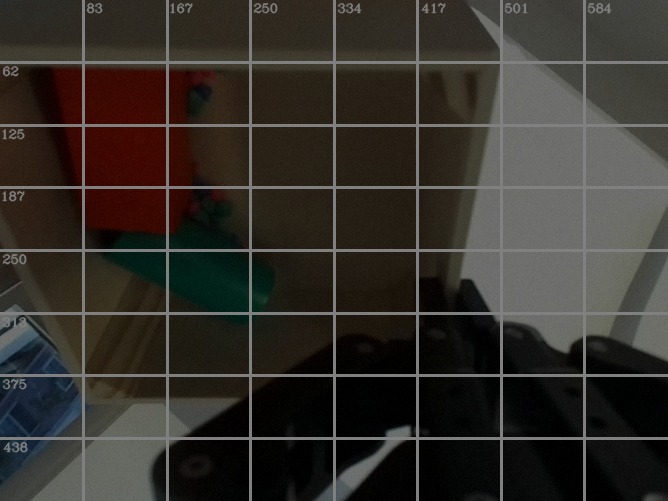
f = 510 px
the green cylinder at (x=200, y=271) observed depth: 21 centimeters
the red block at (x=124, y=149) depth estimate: 17 centimeters
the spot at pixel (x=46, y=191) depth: 16 centimeters
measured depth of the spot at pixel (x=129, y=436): 75 centimeters
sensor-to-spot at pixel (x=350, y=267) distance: 23 centimeters
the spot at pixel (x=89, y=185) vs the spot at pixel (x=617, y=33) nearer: the spot at pixel (x=89, y=185)
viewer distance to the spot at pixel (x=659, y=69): 130 centimeters
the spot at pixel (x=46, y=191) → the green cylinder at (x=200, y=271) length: 6 centimeters
